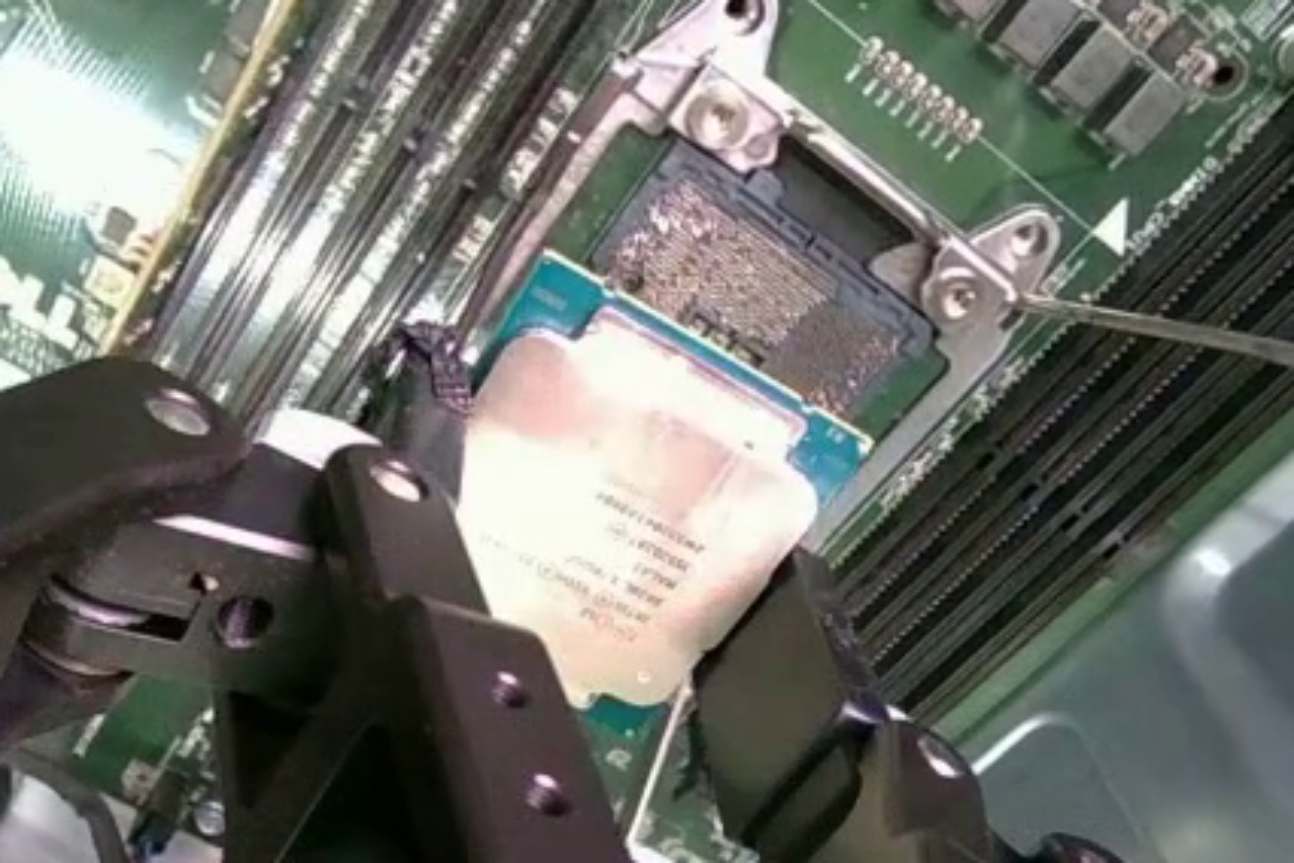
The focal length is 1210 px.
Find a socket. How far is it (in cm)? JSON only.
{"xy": [776, 253], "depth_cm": 18.3}
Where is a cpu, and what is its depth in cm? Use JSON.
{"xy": [642, 502], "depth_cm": 14.0}
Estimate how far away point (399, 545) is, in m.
0.101
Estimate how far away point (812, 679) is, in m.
0.132
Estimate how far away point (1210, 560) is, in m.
0.208
